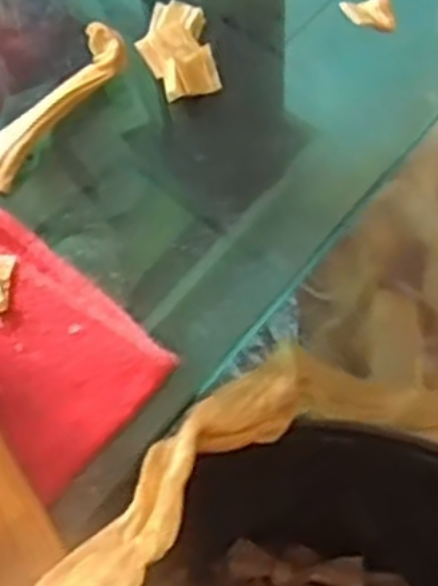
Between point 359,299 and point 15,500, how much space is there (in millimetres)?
392

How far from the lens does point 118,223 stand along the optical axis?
2.234 ft

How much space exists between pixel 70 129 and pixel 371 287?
24.2 cm

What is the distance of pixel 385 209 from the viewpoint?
707mm

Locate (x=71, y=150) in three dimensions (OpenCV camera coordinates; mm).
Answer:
(-103, -100, 667)

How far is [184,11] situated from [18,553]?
23.5cm

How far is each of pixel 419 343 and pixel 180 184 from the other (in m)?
0.203

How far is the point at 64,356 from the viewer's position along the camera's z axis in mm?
355

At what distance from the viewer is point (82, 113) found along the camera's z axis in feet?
2.168

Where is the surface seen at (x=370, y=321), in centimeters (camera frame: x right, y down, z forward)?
(10.5, 1.9, 65.9)

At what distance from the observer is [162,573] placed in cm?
53.9

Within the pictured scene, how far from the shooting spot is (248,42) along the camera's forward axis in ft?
1.779

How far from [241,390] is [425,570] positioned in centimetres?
26.9

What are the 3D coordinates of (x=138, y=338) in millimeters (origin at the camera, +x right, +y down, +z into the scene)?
(-29, 16, 357)

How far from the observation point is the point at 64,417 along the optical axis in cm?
34.7

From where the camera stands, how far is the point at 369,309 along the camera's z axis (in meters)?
0.669

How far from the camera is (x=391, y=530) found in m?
0.552

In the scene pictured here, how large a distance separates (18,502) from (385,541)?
0.298 m
